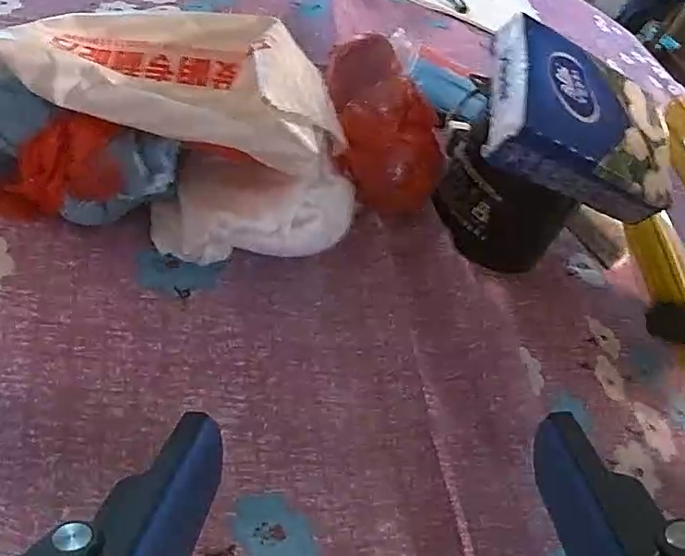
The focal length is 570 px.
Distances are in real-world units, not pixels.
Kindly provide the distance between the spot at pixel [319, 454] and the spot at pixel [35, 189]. Just about 11.4 cm.
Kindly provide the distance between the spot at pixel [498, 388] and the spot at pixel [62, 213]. Just about 15.3 cm.
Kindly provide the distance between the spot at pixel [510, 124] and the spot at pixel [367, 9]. Just about 24.3 cm.
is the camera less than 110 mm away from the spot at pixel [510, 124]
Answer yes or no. No.
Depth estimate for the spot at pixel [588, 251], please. I'd say 26.3 cm.
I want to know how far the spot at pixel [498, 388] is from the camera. It's 18.6 cm away.
